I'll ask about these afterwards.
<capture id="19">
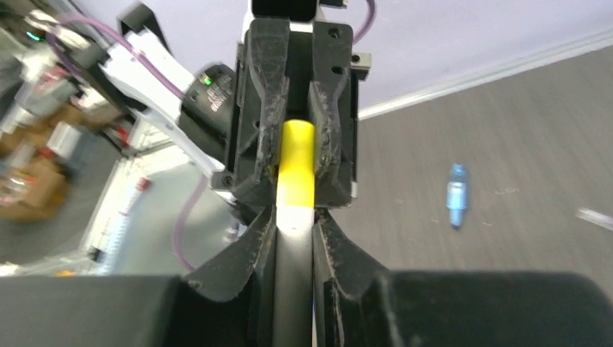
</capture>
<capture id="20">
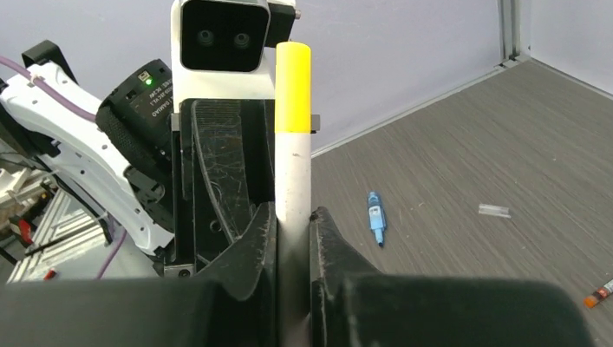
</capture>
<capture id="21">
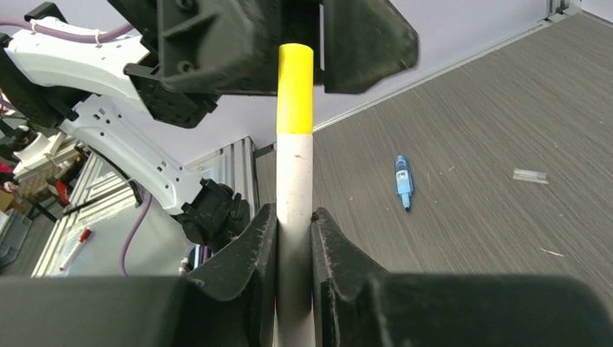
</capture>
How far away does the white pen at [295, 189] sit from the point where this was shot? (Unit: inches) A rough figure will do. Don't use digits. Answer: five inches
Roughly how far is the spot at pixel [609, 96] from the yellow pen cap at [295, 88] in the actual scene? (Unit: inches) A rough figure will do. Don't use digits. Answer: twenty-five inches
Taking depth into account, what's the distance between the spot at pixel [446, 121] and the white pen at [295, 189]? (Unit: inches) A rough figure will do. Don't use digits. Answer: twenty-four inches
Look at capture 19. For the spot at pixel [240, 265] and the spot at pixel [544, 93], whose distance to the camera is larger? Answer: the spot at pixel [544, 93]
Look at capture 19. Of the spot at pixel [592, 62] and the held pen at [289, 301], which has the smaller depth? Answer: the held pen at [289, 301]
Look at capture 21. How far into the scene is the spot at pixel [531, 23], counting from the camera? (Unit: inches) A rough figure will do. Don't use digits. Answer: thirty-two inches
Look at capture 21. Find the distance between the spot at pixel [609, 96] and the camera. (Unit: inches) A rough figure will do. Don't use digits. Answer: twenty-two inches
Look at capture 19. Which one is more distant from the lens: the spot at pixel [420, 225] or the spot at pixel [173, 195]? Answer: the spot at pixel [173, 195]
